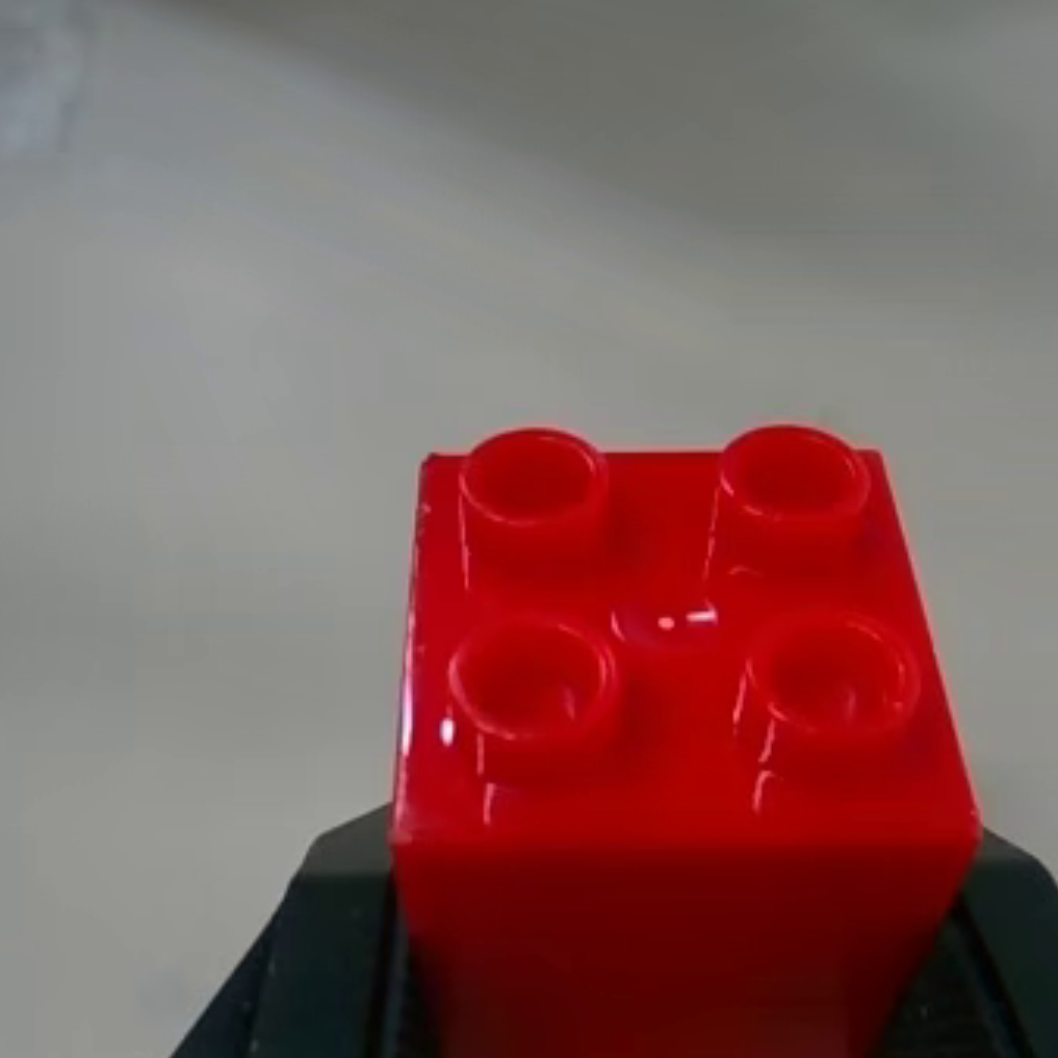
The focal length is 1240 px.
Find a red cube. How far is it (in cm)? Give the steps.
Position in the image: (691, 813)
Edges: (397, 767), (962, 767)
Size in pixels = 962 - 397 = 565 px
Physical size ≈ 3.2 cm
Depth = focal length * physical size / size in pixels = 1240 * 3.2 / 565 = 7.0 cm
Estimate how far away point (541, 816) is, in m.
0.068
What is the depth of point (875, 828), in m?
0.067
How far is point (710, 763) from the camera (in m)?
0.070
